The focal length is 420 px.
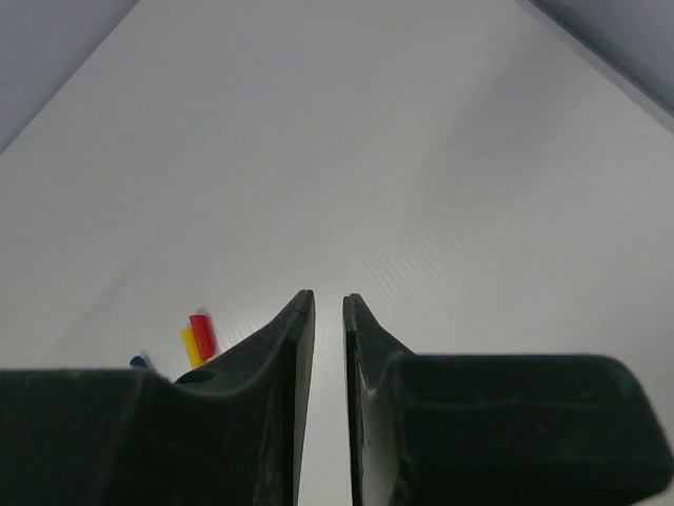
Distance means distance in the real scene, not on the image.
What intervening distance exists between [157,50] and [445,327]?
445mm

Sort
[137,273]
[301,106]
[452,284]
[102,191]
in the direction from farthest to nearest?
[102,191], [137,273], [301,106], [452,284]

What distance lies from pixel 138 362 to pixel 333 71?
331mm

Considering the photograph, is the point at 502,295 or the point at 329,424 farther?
the point at 329,424

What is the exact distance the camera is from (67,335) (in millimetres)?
450

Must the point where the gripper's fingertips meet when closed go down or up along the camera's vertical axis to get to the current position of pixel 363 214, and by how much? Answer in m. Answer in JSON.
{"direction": "up", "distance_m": 0.046}

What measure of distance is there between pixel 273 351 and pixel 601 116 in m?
0.300

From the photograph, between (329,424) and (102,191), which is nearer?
(329,424)

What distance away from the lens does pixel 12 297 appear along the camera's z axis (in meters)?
0.497

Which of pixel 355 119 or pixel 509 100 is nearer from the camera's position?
pixel 509 100

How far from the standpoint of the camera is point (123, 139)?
1.543 ft

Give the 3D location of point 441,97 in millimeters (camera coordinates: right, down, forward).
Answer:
(78, -123, 334)

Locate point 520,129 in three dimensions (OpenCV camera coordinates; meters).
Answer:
(0.131, -0.090, 0.306)

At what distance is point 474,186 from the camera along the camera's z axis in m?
0.312

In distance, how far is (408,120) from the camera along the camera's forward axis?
0.341m

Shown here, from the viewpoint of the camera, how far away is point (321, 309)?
1.121 ft

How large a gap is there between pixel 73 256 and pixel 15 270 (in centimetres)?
10.4

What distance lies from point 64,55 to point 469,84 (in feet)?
1.650

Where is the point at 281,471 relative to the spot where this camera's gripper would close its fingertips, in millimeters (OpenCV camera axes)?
(-9, 25, -71)

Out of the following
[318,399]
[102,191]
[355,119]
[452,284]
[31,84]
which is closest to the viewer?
[452,284]

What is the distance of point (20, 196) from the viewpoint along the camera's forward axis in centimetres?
52.5

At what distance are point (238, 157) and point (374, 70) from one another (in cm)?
15.1

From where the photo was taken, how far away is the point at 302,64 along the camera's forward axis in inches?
15.45

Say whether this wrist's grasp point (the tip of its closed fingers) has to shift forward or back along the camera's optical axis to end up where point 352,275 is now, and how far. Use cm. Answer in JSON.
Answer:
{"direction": "forward", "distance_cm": 18.7}

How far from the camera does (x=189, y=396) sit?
4.1 cm

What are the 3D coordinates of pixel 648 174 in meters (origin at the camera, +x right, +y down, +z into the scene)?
(0.200, -0.050, 0.270)

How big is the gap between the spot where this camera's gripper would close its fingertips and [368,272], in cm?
18.4
